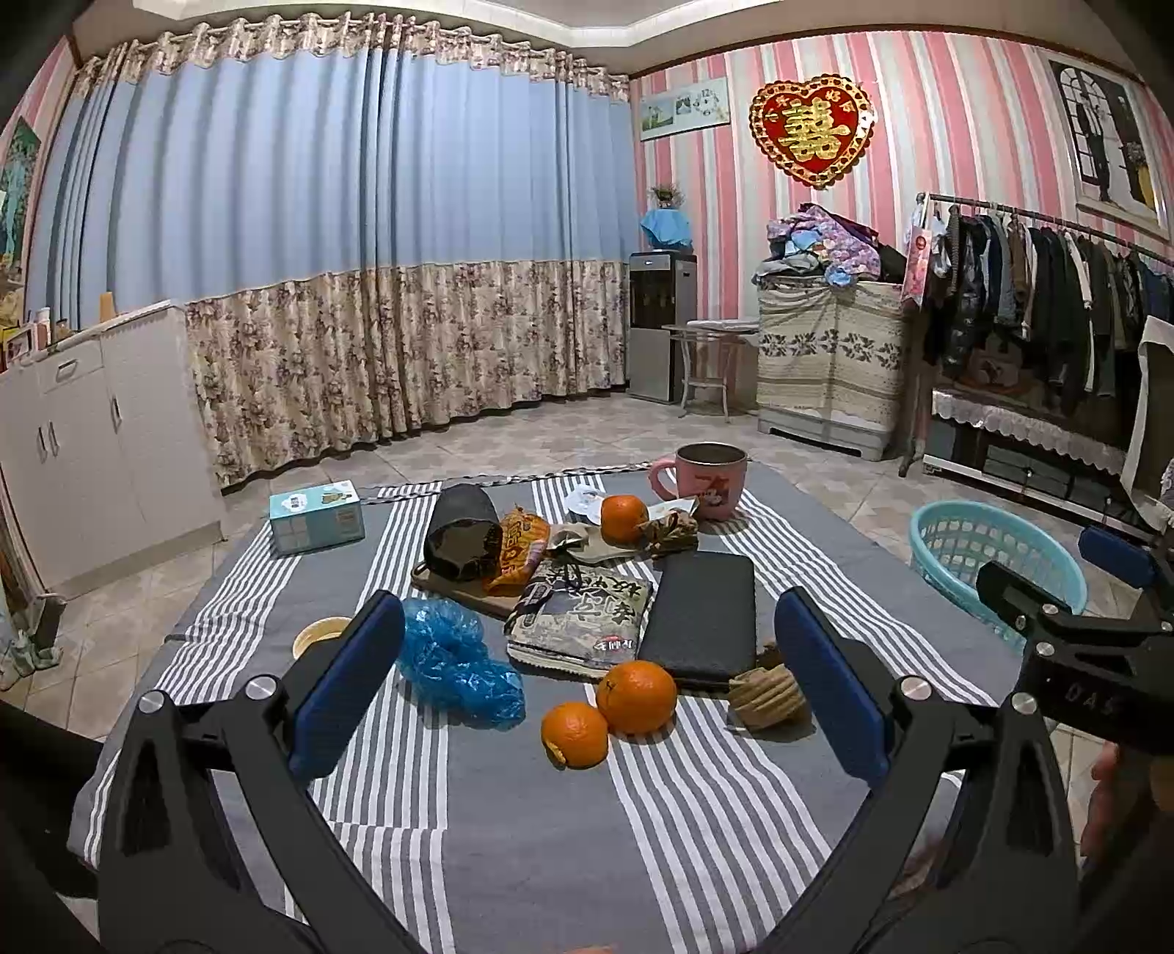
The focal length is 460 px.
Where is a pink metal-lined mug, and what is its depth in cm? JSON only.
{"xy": [711, 472], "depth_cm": 45.6}
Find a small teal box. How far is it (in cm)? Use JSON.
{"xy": [312, 518], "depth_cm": 42.2}
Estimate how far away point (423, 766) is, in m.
0.207
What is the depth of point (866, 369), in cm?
183.6
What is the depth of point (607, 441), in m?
2.307
